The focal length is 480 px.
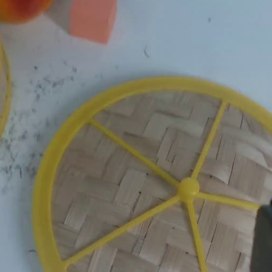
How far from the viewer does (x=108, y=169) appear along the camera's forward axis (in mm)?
368

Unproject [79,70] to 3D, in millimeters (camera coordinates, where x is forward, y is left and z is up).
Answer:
(436, 51, 60)

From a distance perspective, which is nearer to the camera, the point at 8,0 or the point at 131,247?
the point at 131,247

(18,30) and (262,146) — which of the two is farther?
(18,30)

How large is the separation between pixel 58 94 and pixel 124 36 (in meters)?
0.087

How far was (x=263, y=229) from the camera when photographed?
110 mm

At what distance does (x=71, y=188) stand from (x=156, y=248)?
0.077m

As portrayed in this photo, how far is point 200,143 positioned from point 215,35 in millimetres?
133

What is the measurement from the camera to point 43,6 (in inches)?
16.93

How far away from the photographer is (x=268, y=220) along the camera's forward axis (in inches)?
4.38

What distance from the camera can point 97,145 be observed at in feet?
1.243

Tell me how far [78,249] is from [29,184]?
75mm

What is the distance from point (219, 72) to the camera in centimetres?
44.8

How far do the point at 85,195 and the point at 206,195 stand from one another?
0.088 m

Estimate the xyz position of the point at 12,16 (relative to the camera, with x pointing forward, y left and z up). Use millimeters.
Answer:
(423, 111, 108)

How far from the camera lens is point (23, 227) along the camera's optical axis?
37.2 centimetres

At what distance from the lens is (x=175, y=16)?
470 millimetres

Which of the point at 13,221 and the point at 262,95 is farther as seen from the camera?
the point at 262,95

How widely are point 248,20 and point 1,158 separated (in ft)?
0.875

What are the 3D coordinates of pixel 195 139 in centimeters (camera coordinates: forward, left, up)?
(38.2, -4.5, -0.3)

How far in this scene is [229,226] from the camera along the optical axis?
1.154ft
